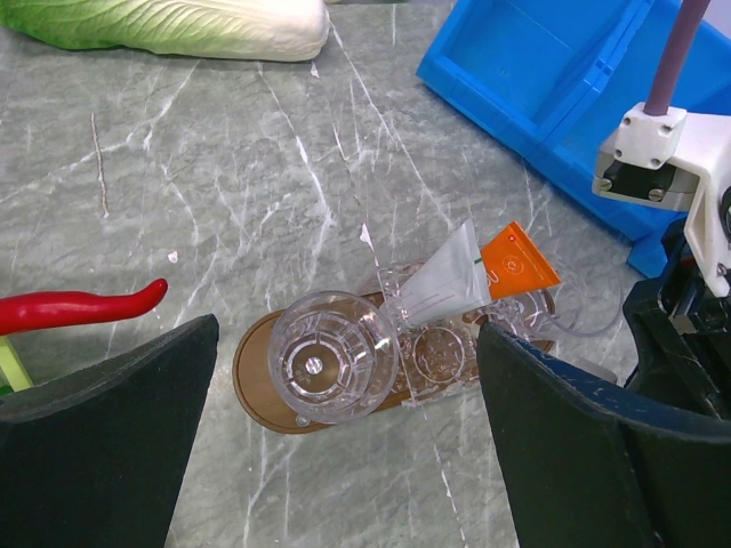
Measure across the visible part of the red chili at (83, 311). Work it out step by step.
Actual span ≈ 1.9 cm
Opposite edges: (81, 291), (85, 324)
Apparent span = sqrt((85 - 81)^2 + (324 - 291)^2) = 33 px
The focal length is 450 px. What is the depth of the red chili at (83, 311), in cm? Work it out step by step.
Depth = focal length * actual span / apparent span = 450 * 1.9 / 33 = 25.9 cm
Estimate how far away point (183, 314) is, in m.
0.38
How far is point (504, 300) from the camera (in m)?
0.41
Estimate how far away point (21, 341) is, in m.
0.34
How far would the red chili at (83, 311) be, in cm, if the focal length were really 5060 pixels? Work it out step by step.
Depth = focal length * actual span / apparent span = 5060 * 1.9 / 33 = 291.3 cm
